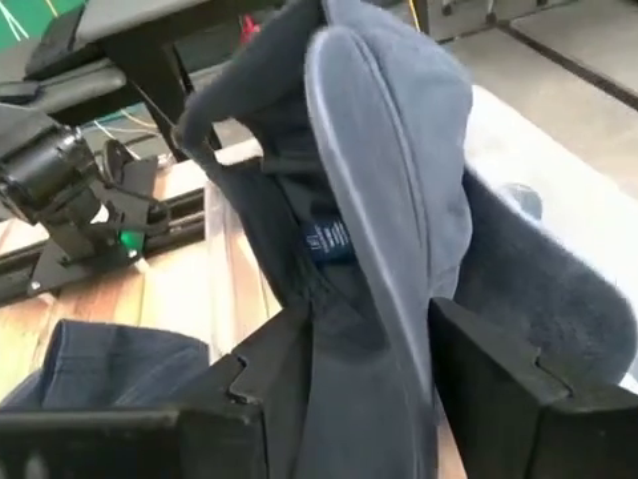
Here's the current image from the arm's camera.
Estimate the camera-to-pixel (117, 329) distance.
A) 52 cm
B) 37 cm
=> B
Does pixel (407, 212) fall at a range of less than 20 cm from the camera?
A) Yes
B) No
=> A
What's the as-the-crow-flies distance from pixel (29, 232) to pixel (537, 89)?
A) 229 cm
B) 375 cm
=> A
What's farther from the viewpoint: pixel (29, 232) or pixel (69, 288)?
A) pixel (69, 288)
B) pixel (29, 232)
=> B
